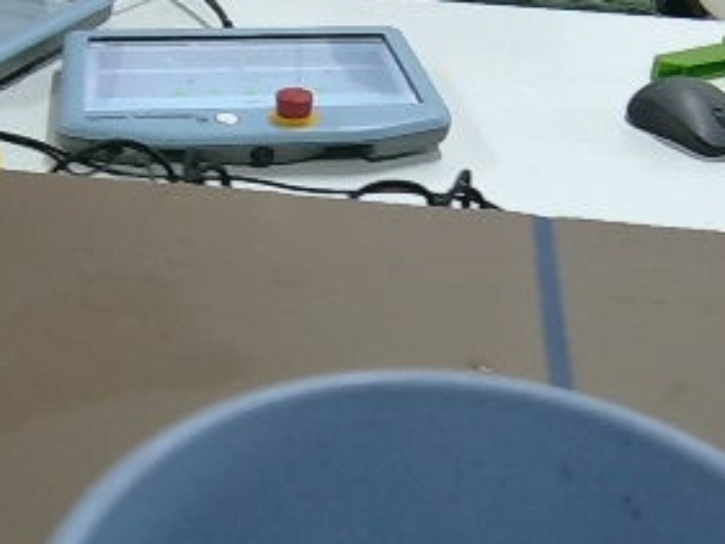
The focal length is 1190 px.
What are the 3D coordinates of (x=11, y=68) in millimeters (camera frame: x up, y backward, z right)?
(168, -968, -290)

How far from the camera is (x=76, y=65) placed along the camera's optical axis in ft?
3.114

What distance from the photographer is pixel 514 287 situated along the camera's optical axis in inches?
21.86

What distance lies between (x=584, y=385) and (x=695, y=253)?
0.457 ft

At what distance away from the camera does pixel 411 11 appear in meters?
1.220

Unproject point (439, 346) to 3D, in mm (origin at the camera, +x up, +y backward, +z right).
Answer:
(-32, -508, 32)

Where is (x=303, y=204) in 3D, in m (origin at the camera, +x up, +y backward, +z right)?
(0.035, -0.612, -0.031)

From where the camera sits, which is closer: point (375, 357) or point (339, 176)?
point (375, 357)

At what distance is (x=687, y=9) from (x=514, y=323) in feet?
4.203

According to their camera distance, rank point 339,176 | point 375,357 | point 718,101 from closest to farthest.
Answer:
point 375,357 < point 339,176 < point 718,101

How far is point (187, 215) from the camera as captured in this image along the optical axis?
591 mm

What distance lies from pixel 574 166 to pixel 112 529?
802 mm

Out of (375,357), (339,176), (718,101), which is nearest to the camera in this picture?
(375,357)

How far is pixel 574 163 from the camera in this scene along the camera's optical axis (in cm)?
92.5

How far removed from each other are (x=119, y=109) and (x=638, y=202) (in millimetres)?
387

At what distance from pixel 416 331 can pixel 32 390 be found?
16.3 centimetres

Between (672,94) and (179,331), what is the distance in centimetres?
60.8

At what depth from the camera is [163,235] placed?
57.1 centimetres

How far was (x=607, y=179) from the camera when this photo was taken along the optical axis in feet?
2.959

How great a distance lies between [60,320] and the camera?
50.2 cm

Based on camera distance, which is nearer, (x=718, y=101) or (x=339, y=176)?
(x=339, y=176)

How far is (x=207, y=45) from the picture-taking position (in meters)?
1.014
